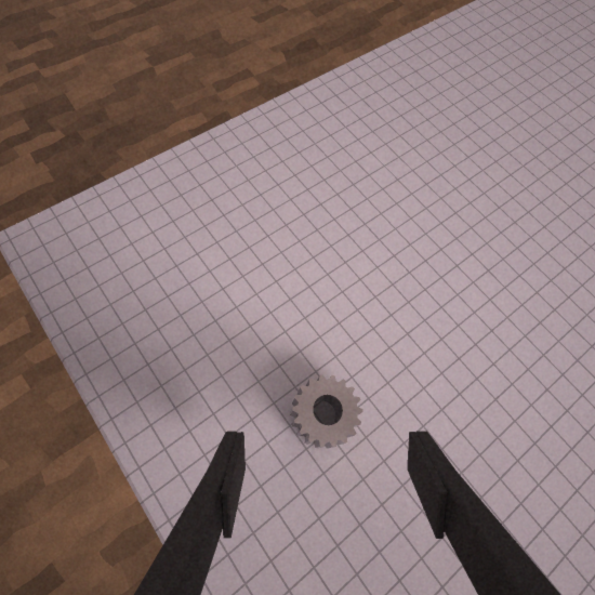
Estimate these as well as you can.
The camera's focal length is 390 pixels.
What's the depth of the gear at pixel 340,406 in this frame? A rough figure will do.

The gear at pixel 340,406 has a depth from the camera of 172 millimetres.

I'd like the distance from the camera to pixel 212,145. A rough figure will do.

In camera coordinates, pixel 212,145 has a depth of 242 millimetres.

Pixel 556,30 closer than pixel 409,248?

No

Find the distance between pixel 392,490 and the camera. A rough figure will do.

The distance from the camera to pixel 392,490 is 175 millimetres.

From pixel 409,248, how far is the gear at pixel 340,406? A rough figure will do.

The Euclidean distance from pixel 409,248 to the gear at pixel 340,406 measures 101 millimetres.

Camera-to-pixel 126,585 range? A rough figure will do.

From the look of it, pixel 126,585 is 844 millimetres from the camera.

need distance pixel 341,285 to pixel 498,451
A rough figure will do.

Going straight from pixel 341,285 to pixel 498,451 covers 109 millimetres.

